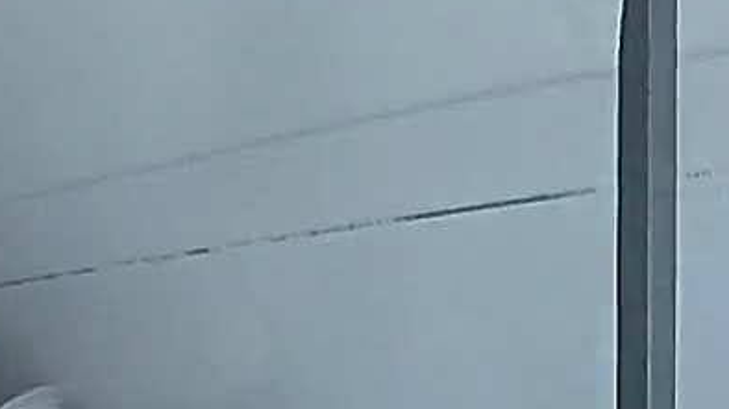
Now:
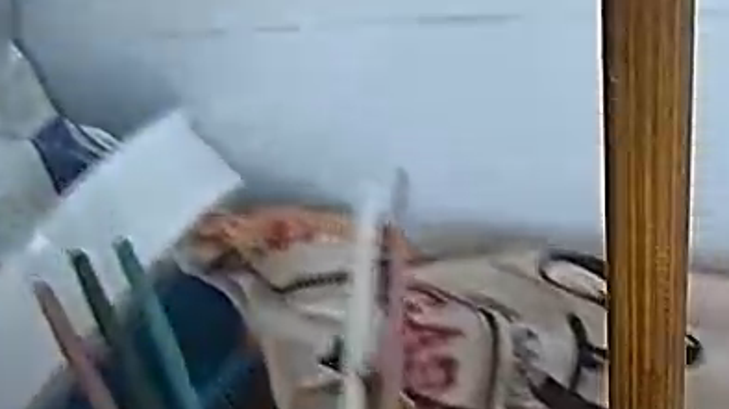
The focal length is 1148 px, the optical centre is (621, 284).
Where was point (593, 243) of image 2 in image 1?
out of view
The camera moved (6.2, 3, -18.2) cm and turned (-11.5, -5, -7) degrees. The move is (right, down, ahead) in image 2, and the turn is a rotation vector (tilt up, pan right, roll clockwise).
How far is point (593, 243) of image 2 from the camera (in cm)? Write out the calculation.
Match in image 1: out of view, so can't triangulate
Depth ~ 51.5 cm
